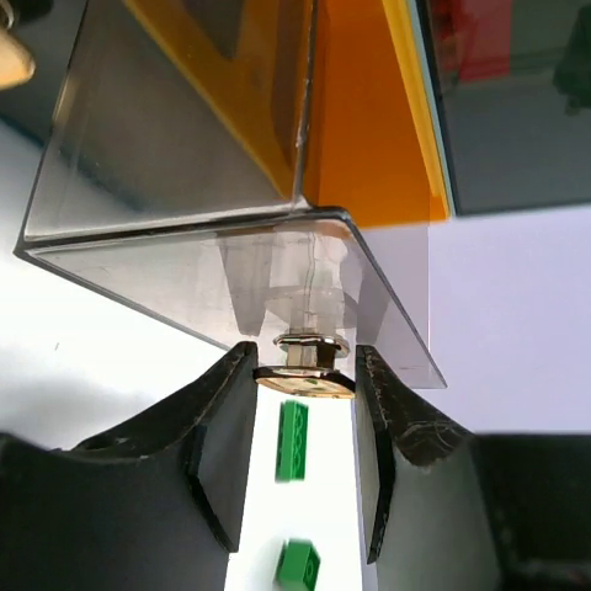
the green brick near (x=298, y=566) left-right relation to gripper:
left
